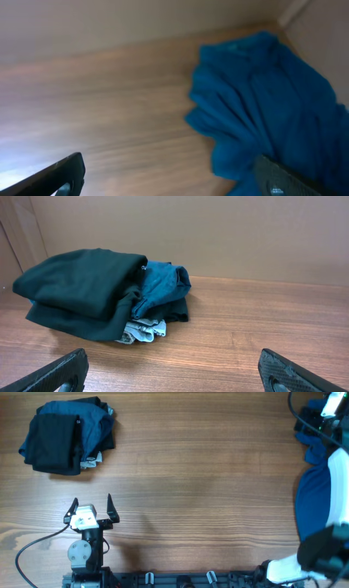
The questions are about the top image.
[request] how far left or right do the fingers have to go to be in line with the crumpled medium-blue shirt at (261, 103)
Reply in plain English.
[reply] Around 7.1 inches to the right.
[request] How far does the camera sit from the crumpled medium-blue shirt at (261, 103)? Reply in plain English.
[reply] Roughly 14.1 inches from the viewpoint.
